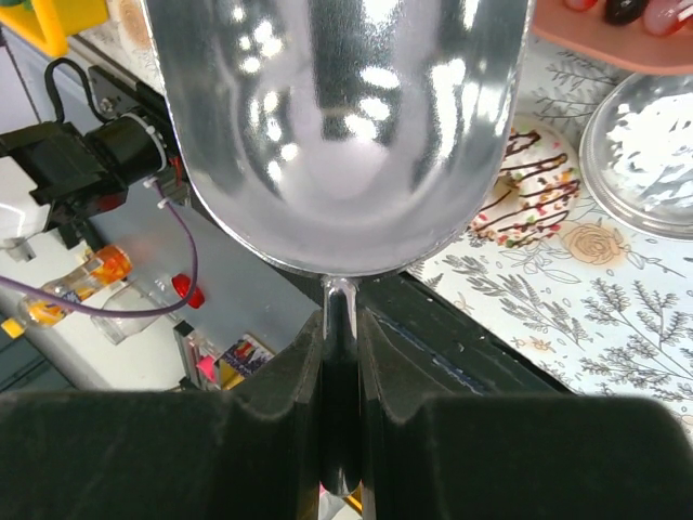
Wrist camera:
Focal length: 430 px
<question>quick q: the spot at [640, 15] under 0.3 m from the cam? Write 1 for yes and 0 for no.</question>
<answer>1</answer>
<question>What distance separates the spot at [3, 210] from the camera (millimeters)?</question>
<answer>~327 mm.</answer>
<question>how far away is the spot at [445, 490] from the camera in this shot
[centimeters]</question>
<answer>~3.7 cm.</answer>
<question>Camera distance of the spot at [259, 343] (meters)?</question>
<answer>~0.644 m.</answer>
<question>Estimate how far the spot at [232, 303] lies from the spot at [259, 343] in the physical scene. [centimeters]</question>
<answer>~7.5 cm.</answer>
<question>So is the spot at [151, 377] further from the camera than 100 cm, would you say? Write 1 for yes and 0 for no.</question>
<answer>1</answer>
